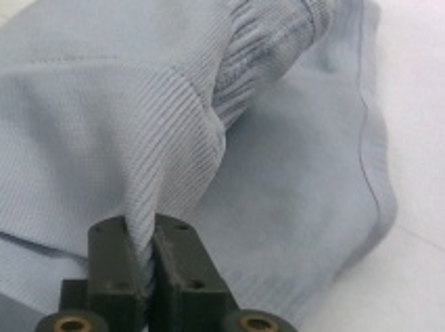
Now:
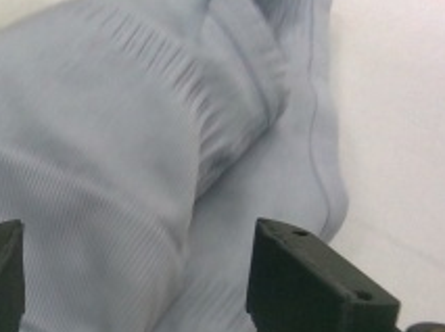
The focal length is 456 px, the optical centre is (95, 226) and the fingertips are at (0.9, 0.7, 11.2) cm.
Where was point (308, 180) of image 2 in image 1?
[358, 186]
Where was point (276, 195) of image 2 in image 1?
[326, 198]
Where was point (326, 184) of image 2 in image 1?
[376, 191]
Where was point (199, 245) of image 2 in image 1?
[243, 240]
